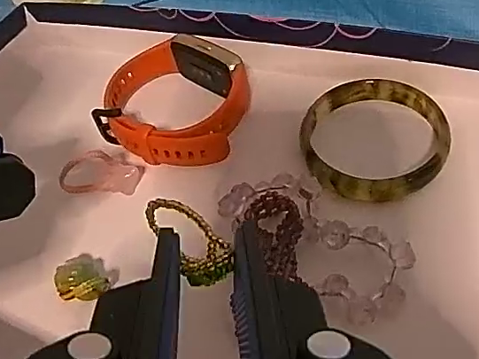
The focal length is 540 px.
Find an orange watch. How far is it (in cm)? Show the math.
Location: (197, 58)
Edge pixels: (145, 160), (210, 42)
Span in the image = √((210 - 145)² + (160 - 42)²) = 135 px
True span ≈ 6.2 cm
Depth = focal length × true span / span in the image = 540 × 6.2 / 135 = 24.8 cm
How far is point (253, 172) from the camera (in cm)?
21.8
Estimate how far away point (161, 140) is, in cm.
22.0
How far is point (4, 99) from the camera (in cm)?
28.7
